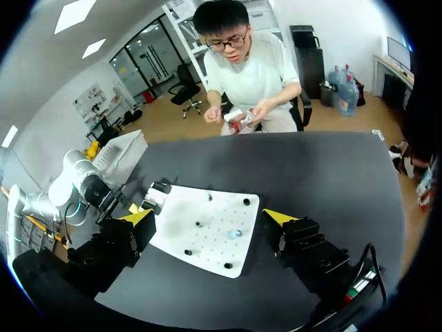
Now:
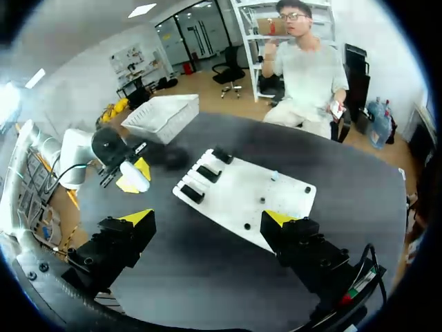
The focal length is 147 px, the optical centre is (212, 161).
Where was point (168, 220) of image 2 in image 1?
hidden
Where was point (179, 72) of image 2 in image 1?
[142, 102]
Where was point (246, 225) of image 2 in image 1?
[187, 251]
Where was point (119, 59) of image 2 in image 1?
[82, 103]
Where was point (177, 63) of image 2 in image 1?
[137, 93]
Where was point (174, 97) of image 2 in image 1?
[124, 137]
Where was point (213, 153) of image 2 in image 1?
[153, 186]
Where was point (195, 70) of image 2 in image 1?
[156, 97]
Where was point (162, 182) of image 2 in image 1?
hidden
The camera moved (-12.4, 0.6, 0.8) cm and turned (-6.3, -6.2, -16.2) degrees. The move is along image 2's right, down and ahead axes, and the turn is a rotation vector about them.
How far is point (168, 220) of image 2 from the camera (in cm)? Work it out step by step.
In image 1: hidden, so can't triangulate
Depth ≈ 30.6 cm
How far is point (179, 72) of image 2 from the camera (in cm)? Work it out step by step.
In image 1: (142, 102)
Lens distortion: too large to triangulate
Depth ≈ 443.3 cm
